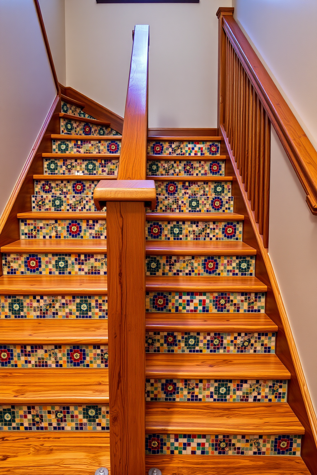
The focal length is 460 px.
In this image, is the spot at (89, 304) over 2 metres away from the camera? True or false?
True
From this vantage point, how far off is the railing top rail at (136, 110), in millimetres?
Roughly 2616 millimetres
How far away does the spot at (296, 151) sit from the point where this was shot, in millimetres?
Roughly 2391 millimetres
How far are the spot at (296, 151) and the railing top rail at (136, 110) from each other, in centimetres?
Roughly 91.0 centimetres
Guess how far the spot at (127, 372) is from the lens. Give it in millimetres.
Roughly 2073 millimetres
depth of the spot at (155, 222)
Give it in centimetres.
Roughly 332.4 centimetres
